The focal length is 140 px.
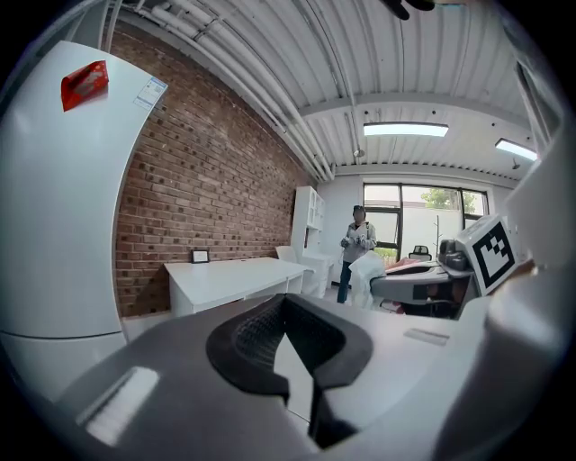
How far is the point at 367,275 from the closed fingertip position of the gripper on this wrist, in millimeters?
111

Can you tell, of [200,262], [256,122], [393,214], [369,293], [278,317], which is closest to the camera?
[278,317]

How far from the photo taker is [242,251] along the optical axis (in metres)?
1.452

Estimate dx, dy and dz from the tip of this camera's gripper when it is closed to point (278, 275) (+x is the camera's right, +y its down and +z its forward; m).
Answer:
(-0.069, 0.323, 0.960)

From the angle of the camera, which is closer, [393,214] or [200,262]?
[200,262]

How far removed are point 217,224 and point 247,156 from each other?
2.735 ft

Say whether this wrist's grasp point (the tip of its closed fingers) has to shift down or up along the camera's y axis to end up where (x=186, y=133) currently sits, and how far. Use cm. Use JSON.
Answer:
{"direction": "up", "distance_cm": 81.0}

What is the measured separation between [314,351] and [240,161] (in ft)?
5.118

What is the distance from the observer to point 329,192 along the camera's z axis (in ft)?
10.845

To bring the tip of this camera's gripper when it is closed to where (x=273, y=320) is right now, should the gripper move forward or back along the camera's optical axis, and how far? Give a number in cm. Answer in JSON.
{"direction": "back", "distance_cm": 2.2}

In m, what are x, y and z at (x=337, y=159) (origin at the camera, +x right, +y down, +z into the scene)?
(1.215, -1.672, 2.925)

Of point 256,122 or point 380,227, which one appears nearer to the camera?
point 256,122

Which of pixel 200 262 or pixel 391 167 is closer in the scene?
pixel 200 262

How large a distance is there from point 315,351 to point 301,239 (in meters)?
2.110

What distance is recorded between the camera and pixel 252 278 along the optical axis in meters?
0.916

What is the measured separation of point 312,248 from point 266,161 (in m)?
1.766

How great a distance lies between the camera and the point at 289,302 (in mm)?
97

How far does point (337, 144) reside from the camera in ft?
7.785

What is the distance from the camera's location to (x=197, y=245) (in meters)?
1.006

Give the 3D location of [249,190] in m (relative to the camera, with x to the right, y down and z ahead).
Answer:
(-0.408, -0.443, 1.469)

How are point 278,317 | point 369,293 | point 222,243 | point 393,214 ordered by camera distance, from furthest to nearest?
point 393,214 → point 222,243 → point 369,293 → point 278,317

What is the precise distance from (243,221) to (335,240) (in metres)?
2.363

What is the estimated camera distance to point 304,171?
2.704 metres

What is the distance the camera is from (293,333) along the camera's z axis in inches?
3.57

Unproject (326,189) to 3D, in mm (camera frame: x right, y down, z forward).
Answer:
(1035, -1040, 3352)

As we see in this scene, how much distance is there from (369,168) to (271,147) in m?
2.507

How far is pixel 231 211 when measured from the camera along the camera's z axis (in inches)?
50.61
